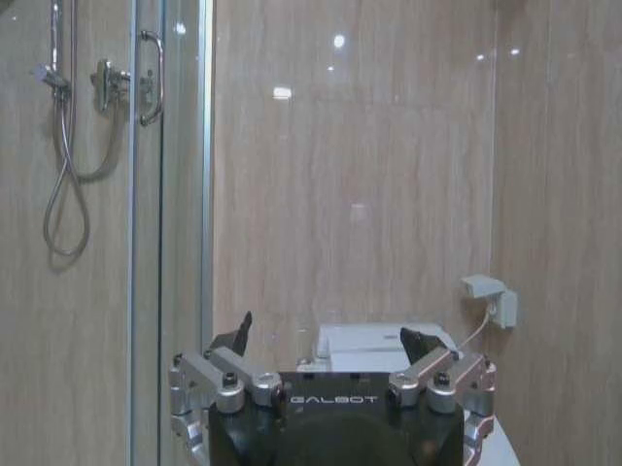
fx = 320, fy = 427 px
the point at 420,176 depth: 118 cm.
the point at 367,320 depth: 116 cm.
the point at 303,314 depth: 113 cm.
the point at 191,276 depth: 105 cm.
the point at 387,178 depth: 117 cm.
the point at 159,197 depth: 71 cm.
